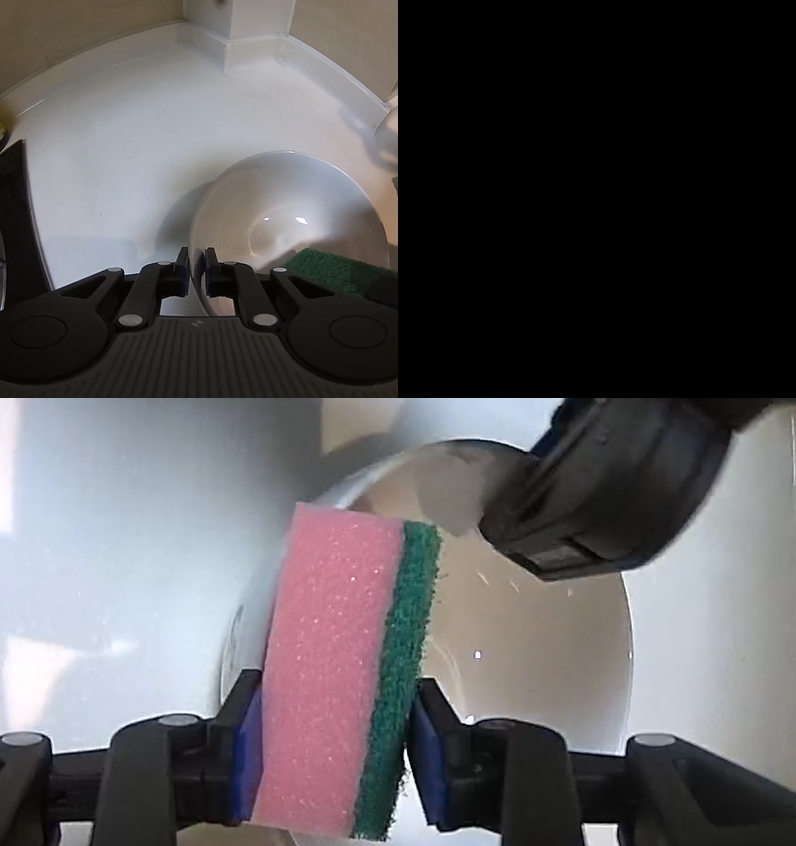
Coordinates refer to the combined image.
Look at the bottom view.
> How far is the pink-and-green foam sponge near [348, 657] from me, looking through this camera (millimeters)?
132 millimeters.
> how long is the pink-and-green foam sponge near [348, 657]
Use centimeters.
7.0 centimeters.
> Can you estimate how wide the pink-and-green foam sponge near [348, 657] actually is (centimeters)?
3.2 centimeters.
